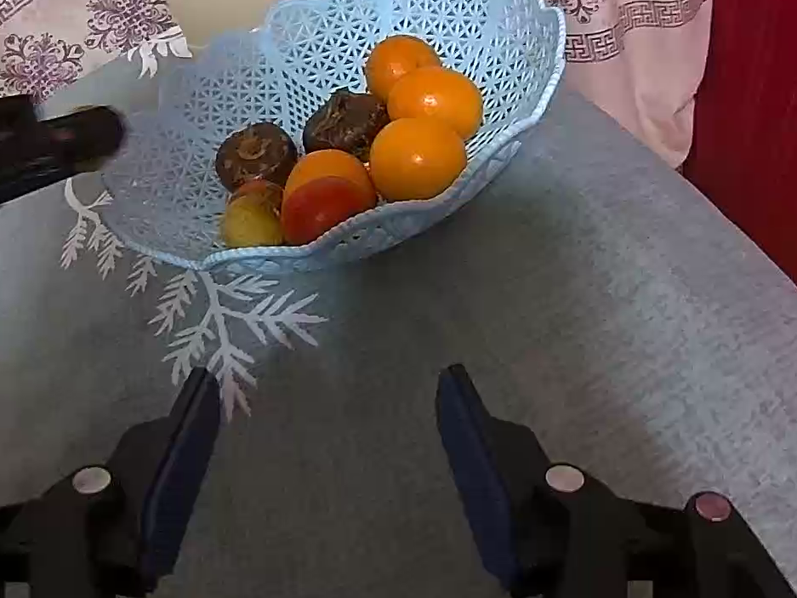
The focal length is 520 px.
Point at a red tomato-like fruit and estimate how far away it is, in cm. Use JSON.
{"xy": [321, 202], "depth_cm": 17.7}
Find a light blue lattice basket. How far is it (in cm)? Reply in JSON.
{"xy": [273, 72], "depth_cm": 29.9}
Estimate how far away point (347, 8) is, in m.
0.288
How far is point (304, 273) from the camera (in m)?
0.211
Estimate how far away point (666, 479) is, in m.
0.097
